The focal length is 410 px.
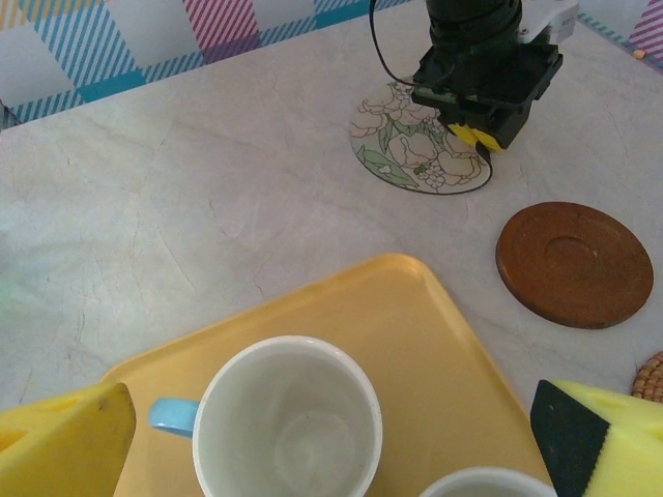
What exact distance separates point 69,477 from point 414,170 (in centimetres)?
36.0

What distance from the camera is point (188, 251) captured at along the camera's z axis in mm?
363

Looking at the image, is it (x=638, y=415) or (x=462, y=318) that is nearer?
(x=638, y=415)

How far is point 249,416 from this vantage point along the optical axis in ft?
0.725

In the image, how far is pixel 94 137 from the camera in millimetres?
462

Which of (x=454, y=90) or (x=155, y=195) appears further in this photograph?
(x=155, y=195)

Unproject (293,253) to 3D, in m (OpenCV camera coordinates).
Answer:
(-0.028, 0.003, 0.351)

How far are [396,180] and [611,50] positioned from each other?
12.54 inches

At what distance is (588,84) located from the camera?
1.426ft

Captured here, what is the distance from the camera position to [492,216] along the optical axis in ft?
1.155

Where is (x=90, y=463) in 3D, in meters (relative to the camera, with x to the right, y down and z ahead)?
(-0.046, 0.042, 0.078)

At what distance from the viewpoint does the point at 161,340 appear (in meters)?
0.318

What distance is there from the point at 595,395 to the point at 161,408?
18.4 cm

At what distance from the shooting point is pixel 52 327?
1.091ft

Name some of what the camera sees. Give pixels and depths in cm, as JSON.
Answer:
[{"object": "floral coaster", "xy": [399, 145], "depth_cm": 40.8}, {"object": "yellow tray", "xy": [415, 311], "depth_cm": 30.8}, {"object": "white cup", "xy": [287, 419], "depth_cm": 26.2}, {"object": "pale marbled table", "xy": [207, 207], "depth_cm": 38.8}, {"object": "round brown coaster", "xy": [573, 263], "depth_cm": 31.2}, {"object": "woven coaster", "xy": [651, 378], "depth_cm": 26.5}]

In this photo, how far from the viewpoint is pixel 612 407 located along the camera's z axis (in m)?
0.075

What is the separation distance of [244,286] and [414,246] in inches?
5.73

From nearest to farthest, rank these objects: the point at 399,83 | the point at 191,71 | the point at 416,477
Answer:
the point at 416,477 < the point at 399,83 < the point at 191,71
